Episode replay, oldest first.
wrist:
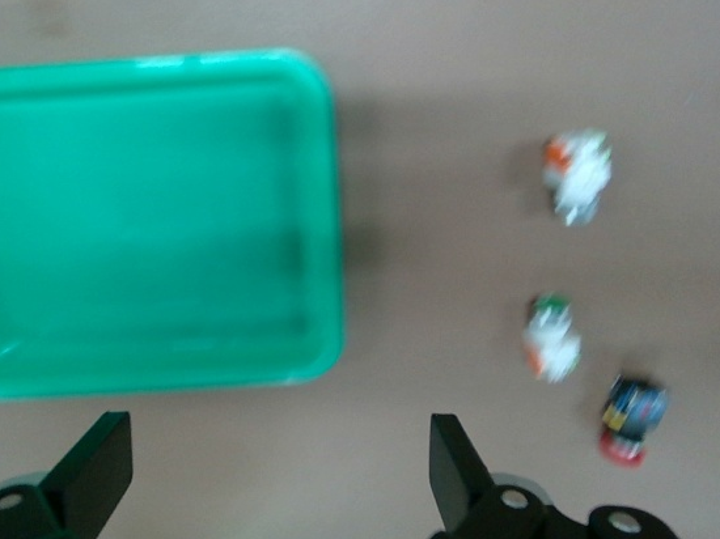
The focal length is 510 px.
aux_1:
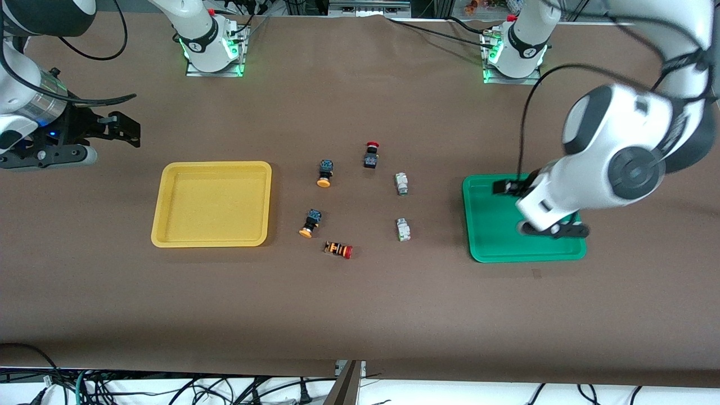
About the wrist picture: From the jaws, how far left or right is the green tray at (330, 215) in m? 0.022 m to the right
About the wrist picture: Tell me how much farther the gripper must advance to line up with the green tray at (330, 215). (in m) 0.225 m
